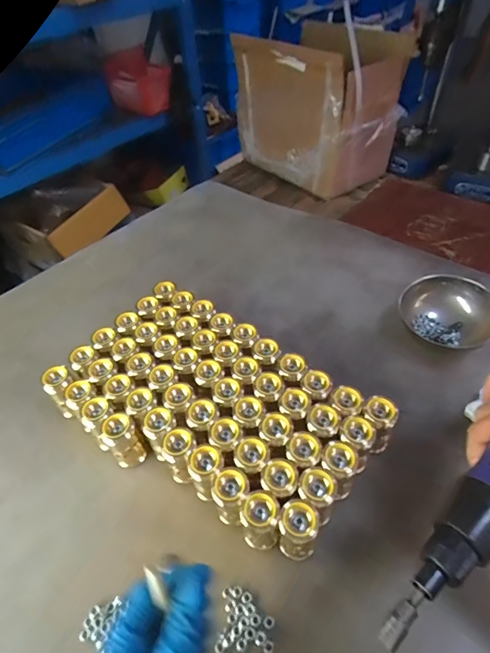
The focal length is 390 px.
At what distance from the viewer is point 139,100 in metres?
1.162

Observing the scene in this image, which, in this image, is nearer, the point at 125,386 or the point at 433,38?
the point at 125,386

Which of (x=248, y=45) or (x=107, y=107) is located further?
(x=107, y=107)

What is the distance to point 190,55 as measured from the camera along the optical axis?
49.04 inches

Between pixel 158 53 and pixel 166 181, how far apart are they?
1.885 feet

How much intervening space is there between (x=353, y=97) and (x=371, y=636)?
697mm

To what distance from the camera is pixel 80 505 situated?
386mm

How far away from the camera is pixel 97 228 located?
1.212 metres

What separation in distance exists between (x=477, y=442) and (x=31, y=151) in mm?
1184

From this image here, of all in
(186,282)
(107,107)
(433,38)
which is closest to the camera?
(186,282)

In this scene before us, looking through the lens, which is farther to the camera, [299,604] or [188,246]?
[188,246]

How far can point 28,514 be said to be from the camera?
1.245ft

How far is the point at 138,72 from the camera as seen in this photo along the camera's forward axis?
1228 millimetres

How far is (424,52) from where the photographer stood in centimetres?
69.8

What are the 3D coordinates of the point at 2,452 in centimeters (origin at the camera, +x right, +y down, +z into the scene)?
(-26.5, 13.8, 42.7)

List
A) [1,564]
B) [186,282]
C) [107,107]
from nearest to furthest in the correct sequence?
[1,564]
[186,282]
[107,107]

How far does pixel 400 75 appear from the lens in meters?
0.689

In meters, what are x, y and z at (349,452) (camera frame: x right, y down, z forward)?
(0.093, 0.112, 0.347)

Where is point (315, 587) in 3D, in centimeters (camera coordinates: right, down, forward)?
(5.9, 21.9, 32.8)

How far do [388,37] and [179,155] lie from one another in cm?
98.7

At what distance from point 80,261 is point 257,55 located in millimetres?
488

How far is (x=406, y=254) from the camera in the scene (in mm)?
615

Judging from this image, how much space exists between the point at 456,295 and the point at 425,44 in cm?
49.3
